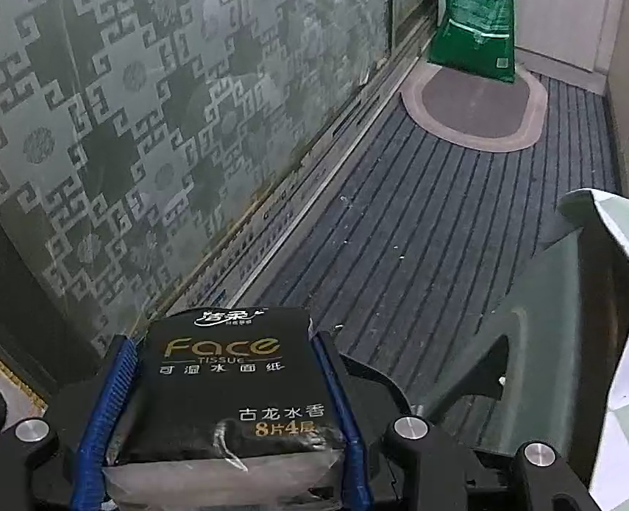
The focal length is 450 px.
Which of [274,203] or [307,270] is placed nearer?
[274,203]

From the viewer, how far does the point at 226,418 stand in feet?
0.28

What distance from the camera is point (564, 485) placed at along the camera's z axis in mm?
65

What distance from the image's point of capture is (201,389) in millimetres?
93

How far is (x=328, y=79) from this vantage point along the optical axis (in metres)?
0.72

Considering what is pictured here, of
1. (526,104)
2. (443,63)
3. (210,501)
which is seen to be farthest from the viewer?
(443,63)

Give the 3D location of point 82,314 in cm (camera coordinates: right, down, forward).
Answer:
(-22.3, 6.1, 39.6)

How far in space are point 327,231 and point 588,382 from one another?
2.171ft

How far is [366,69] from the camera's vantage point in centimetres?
87.0

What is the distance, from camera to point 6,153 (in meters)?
0.26

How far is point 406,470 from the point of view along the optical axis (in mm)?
74

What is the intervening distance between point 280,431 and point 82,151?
0.33 metres

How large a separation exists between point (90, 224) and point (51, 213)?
0.05 metres

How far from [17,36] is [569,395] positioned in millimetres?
371

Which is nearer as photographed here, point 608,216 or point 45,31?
point 608,216

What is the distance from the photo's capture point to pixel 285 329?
118mm

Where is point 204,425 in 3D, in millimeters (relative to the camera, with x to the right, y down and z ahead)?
(-20, 34, 83)
